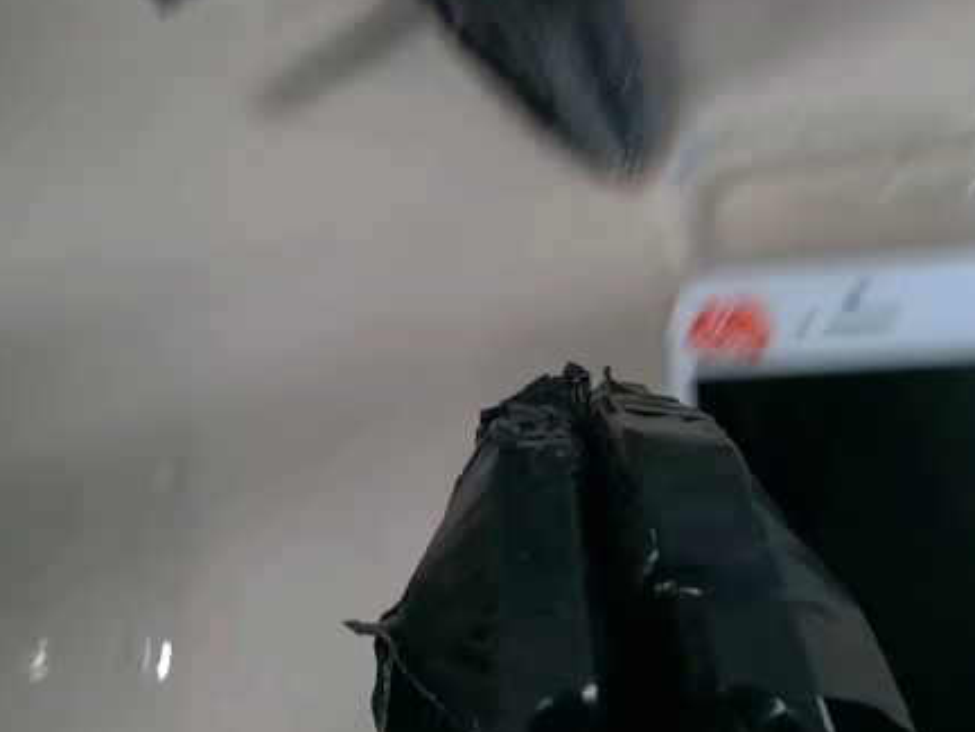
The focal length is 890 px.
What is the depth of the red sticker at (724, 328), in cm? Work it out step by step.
Actual size ~ 1.4 cm
Edge pixels: (689, 328), (773, 328)
Size in pixels = 773 - 689 = 84 px
Depth = focal length * actual size / size in pixels = 890 * 1.4 / 84 = 14.8 cm
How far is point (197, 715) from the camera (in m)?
0.145
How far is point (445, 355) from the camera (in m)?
0.162
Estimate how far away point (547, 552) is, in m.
0.063
